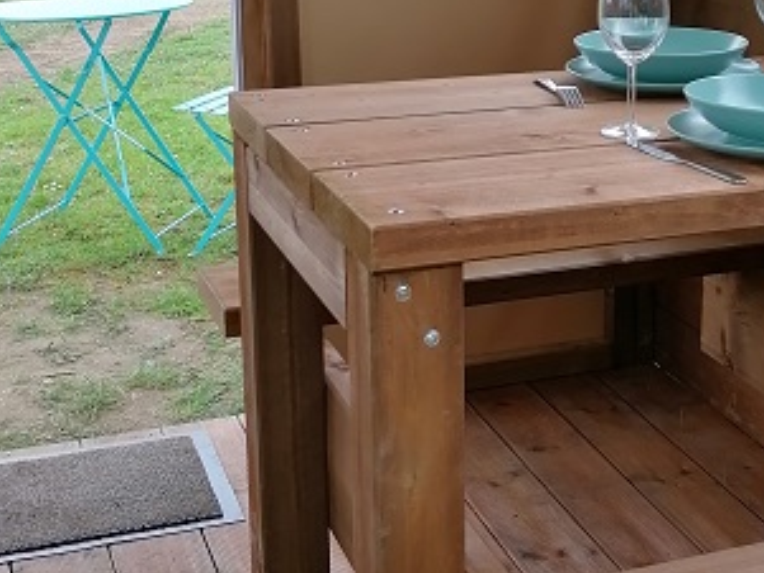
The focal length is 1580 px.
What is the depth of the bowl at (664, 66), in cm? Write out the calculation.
Opposite edges: (573, 57), (745, 57)
True size ~ 22.7 cm
Size in the image = 745 - 573 = 172 px
Depth = focal length * true size / size in the image = 1580 * 22.7 / 172 = 208.5 cm
